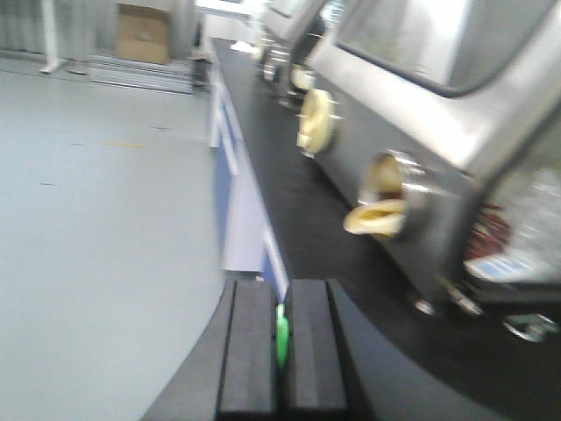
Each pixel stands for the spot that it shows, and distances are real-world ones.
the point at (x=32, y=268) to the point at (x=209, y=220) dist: 2.7 feet
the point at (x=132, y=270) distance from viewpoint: 5.8 feet
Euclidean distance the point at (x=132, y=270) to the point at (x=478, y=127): 5.1 feet
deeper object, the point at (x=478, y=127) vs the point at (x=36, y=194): the point at (x=36, y=194)
